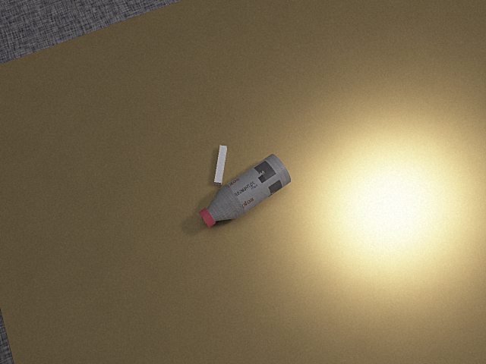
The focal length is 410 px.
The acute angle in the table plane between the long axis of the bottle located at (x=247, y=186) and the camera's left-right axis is 35 degrees.
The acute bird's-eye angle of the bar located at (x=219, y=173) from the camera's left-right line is 82 degrees.
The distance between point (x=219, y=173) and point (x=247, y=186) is 3 inches.
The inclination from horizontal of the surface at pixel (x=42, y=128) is 0 degrees.
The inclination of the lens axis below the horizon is 74 degrees.
